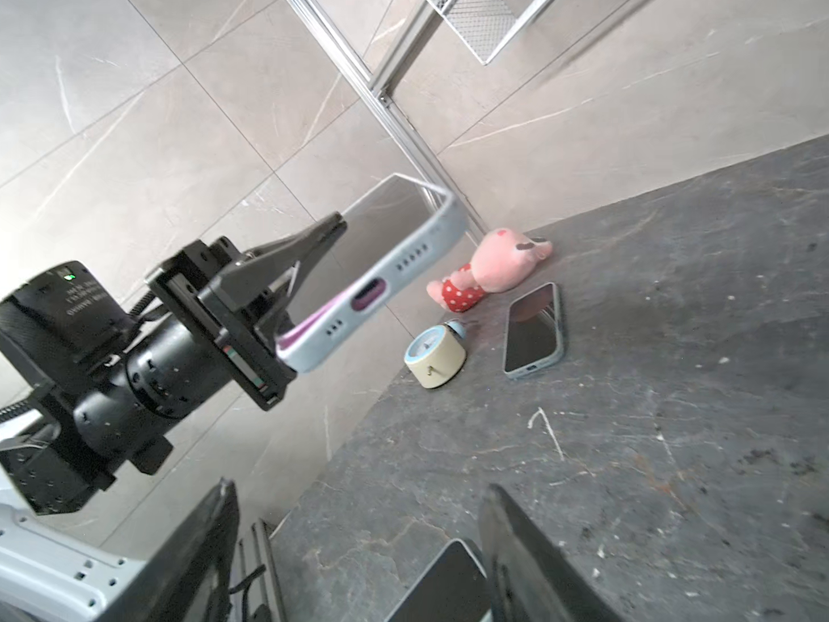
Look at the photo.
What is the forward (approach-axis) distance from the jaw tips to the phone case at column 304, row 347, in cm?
Close to 3.3 centimeters.
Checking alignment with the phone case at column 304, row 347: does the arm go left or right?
Left for the phone case at column 304, row 347.
